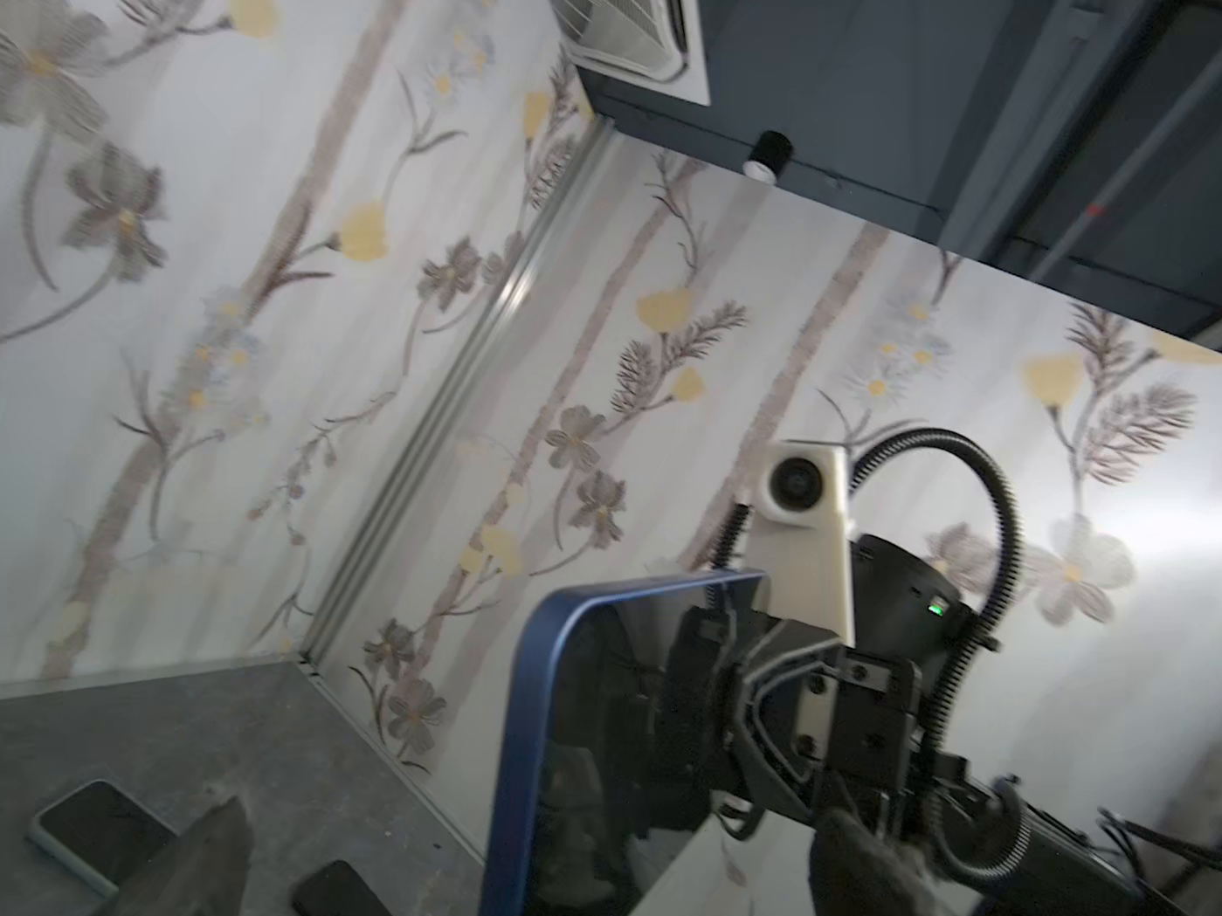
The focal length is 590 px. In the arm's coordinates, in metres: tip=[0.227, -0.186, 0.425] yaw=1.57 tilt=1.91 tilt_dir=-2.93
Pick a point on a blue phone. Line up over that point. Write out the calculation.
Blue phone: at (617, 686)
Spot straight below the gripper: (524, 834)
Error right in the picture ≈ 0.007 m
Error up in the picture ≈ 0.019 m
Picture right, in the arm's axes = (cos(yaw), sin(yaw)) = (cos(1.57), sin(1.57)) = (0.001, 1.000)
Picture up, in the arm's axes = (-sin(yaw), cos(yaw)) = (-1.000, 0.001)
Move = error right × picture right + error up × picture up = 0.007 × (0.001, 1.000) + 0.019 × (-1.000, 0.001) = (-0.019, 0.007) m
Goal = tip + move = (0.227, -0.186) + (-0.019, 0.007) = (0.208, -0.179) m
Distance to move = √((-0.019)² + 0.007²) = 0.02025 m
Lined up to begin with (within 0.02 m)? 0.02025 ≥ 0.02, so no
